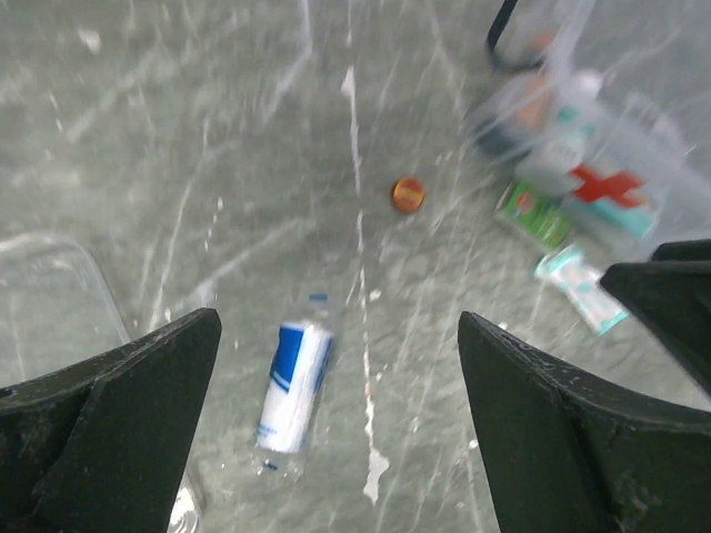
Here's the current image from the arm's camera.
[request] Please work out how wide the green packet at pixel (534, 215) is.
(A) 3.5 cm
(B) 1.0 cm
(C) 6.6 cm
(D) 1.8 cm
[reply] A
[request] Tell me how far it is between the green packet at pixel (534, 215) and the teal-edged packet at pixel (563, 269).
(A) 5.4 cm
(B) 1.1 cm
(C) 2.4 cm
(D) 11.8 cm
[reply] A
[request] Guess the length of the green packet at pixel (534, 215).
(A) 11.7 cm
(B) 6.1 cm
[reply] B
